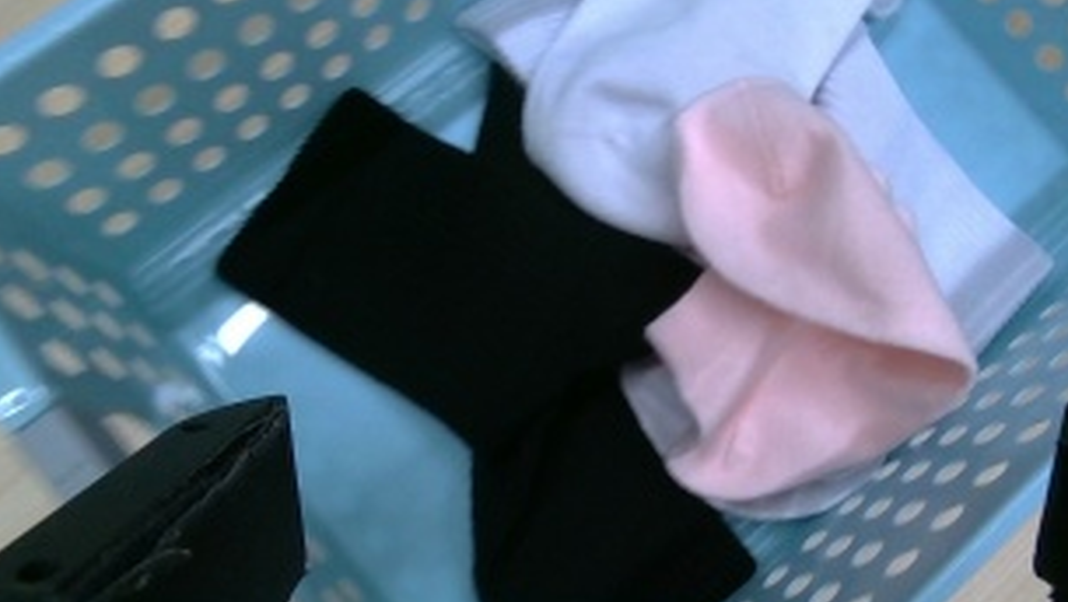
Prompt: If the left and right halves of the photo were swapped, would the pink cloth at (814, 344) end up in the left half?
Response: yes

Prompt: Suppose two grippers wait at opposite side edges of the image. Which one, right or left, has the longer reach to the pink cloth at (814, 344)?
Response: left

